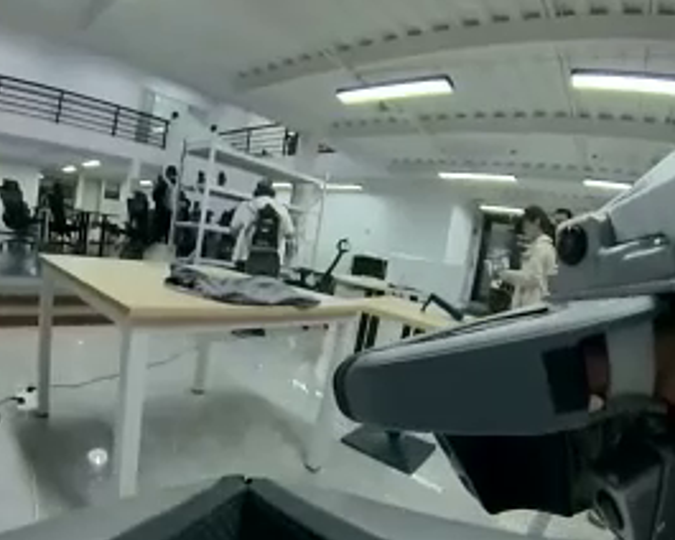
Note to self: check how much farther the spot at 220,179 is from the camera than the table at 192,301.
=> Approx. 3.27 m
Note to self: check how much farther the spot at 128,380 is from the camera than the spot at 523,426.
=> Approx. 0.68 m
Note to self: check how much farther the spot at 304,42 is from the camera than the spot at 317,378.
=> Approx. 0.65 m
The spot at 457,120 is how far from the camera?
=> Approx. 4.94 m
Range to the spot at 495,90?
=> Approx. 4.00 m
What distance separates the table at 192,301 from the spot at 457,120?
=> Approx. 4.87 m
